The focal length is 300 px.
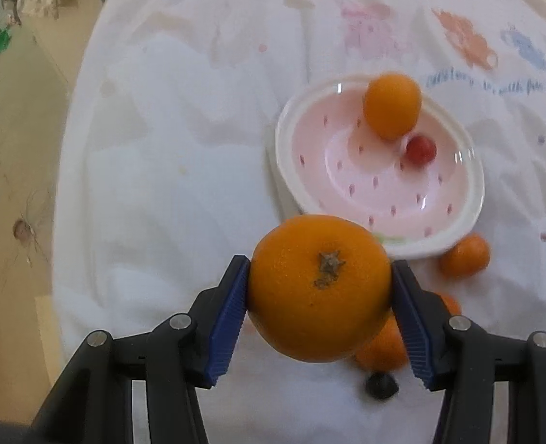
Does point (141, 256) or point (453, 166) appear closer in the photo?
point (141, 256)

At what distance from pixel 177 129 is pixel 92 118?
115mm

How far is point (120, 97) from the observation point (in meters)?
0.256

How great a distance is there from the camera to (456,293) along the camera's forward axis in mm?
213

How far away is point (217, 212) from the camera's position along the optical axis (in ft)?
0.726

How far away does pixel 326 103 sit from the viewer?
27.3 centimetres

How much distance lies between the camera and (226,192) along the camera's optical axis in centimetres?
23.0

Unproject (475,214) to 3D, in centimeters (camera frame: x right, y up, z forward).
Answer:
(17.0, 0.3, 21.2)

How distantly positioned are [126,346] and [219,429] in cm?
14.0

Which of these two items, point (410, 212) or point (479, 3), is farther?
point (479, 3)

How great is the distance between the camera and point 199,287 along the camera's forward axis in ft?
0.658

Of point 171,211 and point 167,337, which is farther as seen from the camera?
point 171,211

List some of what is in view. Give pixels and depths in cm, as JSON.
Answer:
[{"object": "cloth", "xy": [171, 149], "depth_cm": 23.5}, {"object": "dark fruit", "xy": [381, 385], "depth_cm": 17.5}]

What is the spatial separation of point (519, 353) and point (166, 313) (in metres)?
0.199

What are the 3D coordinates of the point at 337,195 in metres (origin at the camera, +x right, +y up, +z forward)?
(0.055, 0.022, 0.247)

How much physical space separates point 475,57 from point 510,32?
6.76 inches

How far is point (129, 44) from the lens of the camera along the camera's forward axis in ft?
0.916

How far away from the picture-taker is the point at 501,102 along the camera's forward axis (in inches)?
11.23
